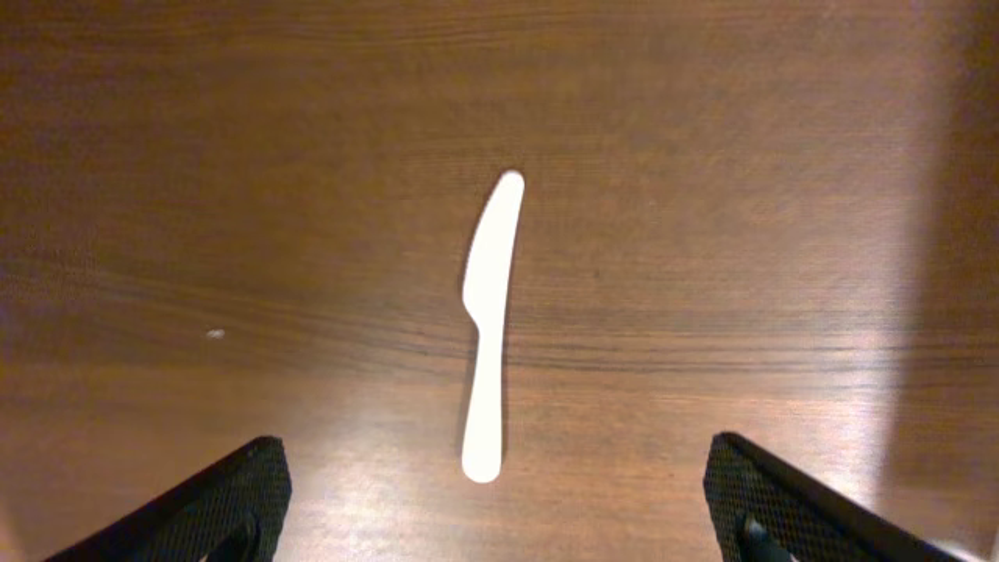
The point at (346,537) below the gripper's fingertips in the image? yes
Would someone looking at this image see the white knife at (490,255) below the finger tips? no
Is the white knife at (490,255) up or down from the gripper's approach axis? down
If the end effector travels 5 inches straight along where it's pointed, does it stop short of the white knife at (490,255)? yes
